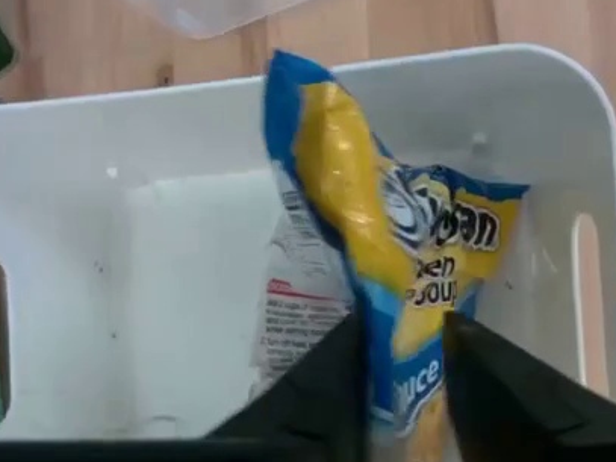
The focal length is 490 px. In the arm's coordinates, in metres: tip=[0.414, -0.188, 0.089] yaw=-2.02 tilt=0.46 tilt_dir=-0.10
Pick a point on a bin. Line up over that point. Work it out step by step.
Bin: at (67, 138)
Going straight down, the gripper lands at: (414, 340)
Error right in the picture ≈ -0.116 m
Error up in the picture ≈ 0.061 m
Picture right, in the arm's axes = (cos(yaw), sin(yaw)) = (cos(-2.02), sin(-2.02)) = (-0.434, -0.901)
Picture up, in the arm's axes = (-sin(yaw), cos(yaw)) = (0.901, -0.434)
Move = error right × picture right + error up × picture up = -0.116 × (-0.434, -0.901) + 0.061 × (0.901, -0.434) = (0.105, 0.078) m
New position = tip + move = (0.414, -0.188) + (0.105, 0.078) = (0.519, -0.110) m
Length of the move = √(0.105² + 0.078²) = 0.131 m
Lined up already (within 0.02 m)? 0.131 ≥ 0.02, so no
